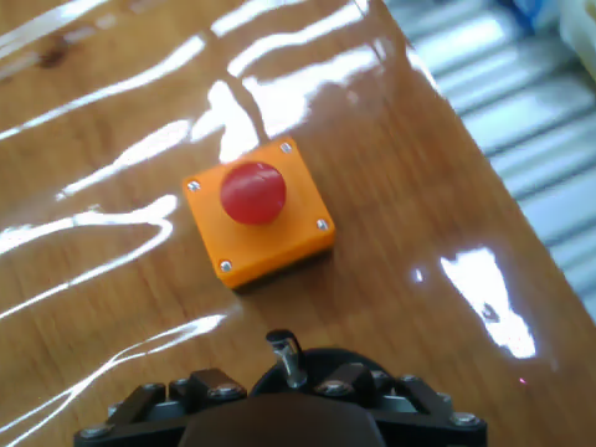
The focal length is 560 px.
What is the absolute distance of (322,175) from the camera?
0.405 metres

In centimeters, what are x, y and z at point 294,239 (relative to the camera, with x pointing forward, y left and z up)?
(33.6, 0.2, -0.9)

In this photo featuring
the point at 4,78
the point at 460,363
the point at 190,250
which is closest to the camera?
the point at 460,363

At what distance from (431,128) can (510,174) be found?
0.212ft

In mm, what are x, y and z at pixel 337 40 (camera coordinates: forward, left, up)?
(420, -29, 137)

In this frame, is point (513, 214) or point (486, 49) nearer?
point (513, 214)

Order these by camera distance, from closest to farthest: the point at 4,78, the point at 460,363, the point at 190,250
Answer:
the point at 460,363 → the point at 190,250 → the point at 4,78

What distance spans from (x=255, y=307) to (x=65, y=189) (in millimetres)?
170

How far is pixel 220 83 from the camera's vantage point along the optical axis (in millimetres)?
423

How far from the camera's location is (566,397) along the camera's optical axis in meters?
0.370

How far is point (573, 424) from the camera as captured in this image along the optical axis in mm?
368

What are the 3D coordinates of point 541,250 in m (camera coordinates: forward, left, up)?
(0.384, -0.165, -0.018)

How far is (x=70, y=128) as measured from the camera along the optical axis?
0.428m

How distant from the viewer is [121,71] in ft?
1.418

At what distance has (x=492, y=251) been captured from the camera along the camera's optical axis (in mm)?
387

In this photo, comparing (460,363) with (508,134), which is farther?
(508,134)

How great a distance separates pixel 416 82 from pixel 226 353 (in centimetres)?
23.7

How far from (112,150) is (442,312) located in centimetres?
26.8

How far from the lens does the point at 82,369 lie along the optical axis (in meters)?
0.401

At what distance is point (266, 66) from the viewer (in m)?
0.422

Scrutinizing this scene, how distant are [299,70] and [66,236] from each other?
21.4 cm

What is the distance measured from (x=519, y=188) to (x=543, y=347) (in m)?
0.109

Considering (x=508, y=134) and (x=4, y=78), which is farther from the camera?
(x=4, y=78)
